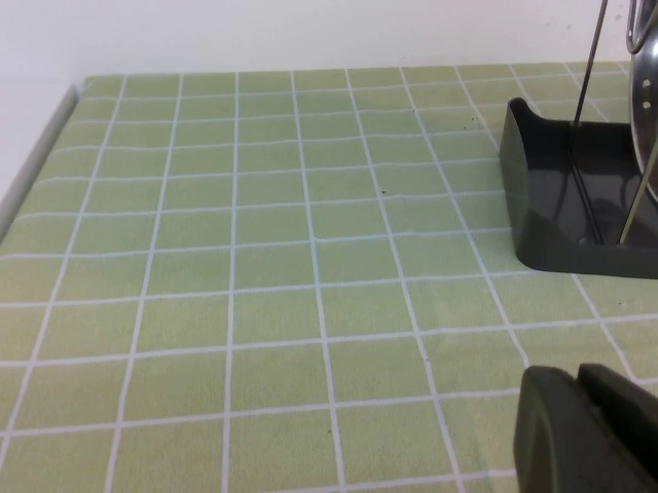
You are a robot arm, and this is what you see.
> Tell me the distance from the viewpoint to pixel (206, 77). No need to be exact. Say it as you would aloud.
Fifty-six centimetres
> What's the distance to pixel (635, 455) from the camera position? No need to be exact. Say it as you would aloud.
Nine centimetres
> what is distance between pixel (375, 310) and pixel (635, 455)
No need to be exact. Say it as you would aloud.
Twenty-five centimetres
> From the camera, how far is pixel (277, 340)? No need to be exact. Say it as you would aloud.
Thirty-two centimetres
